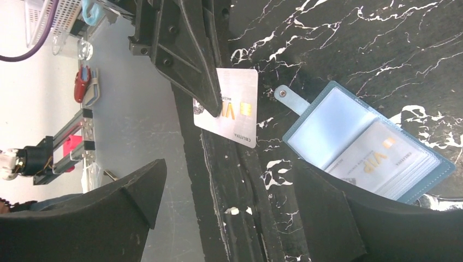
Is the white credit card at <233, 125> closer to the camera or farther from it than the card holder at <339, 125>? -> closer
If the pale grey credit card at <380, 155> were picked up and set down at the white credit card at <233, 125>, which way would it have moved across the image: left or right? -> left
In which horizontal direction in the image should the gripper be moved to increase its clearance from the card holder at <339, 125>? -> left
